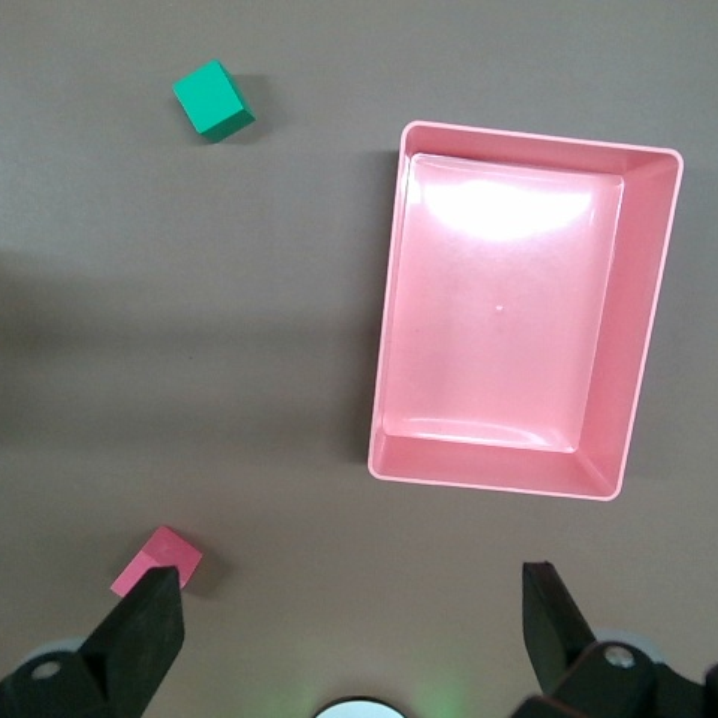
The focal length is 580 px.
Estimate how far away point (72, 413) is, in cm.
65.2
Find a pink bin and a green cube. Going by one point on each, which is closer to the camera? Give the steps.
Pink bin: pixel (528, 238), depth ≈ 60.3 cm
Green cube: pixel (210, 96), depth ≈ 53.5 cm
Comparison: 53.5 < 60.3
Closer: green cube
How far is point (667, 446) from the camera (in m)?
0.651
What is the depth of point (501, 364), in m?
0.633
